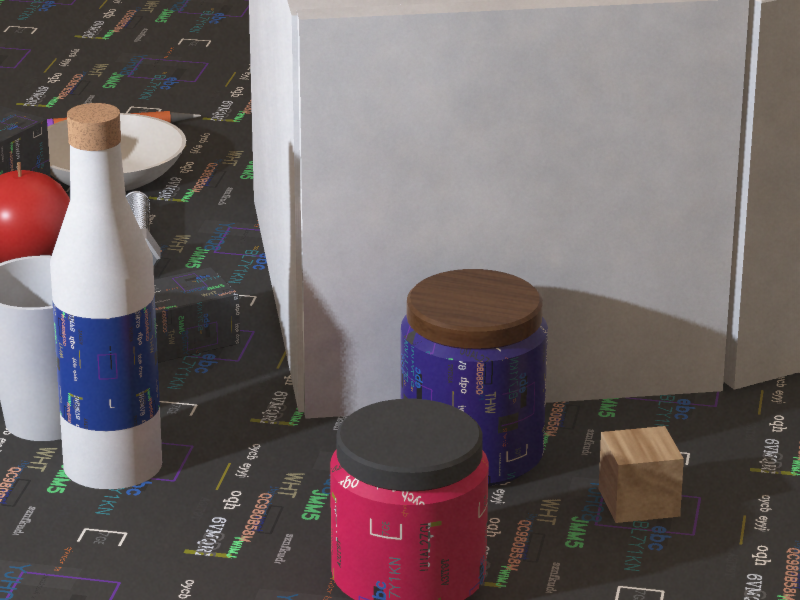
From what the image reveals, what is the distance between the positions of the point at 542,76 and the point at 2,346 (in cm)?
36.5

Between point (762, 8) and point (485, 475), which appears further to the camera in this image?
point (762, 8)

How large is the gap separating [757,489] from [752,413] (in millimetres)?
93

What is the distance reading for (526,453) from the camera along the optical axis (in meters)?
1.526

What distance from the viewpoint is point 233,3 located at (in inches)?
89.62

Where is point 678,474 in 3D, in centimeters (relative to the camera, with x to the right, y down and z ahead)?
(16.3, 10.2, 148.6)

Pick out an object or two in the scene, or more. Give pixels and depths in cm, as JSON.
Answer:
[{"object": "block", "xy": [640, 474], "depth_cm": 148.1}]

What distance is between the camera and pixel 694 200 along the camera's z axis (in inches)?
61.87

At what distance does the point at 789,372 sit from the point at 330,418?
301 millimetres

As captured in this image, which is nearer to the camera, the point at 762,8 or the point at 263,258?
the point at 762,8

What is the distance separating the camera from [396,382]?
5.250 feet

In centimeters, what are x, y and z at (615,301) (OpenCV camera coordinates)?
(13.5, 0.1, 159.6)

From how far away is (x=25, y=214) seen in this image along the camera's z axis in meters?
1.756

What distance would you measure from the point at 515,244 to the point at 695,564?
0.239m

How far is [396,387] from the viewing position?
1.602 metres

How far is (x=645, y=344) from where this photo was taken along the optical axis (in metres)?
1.613

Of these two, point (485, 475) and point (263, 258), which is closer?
point (485, 475)

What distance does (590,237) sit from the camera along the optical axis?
1.573m
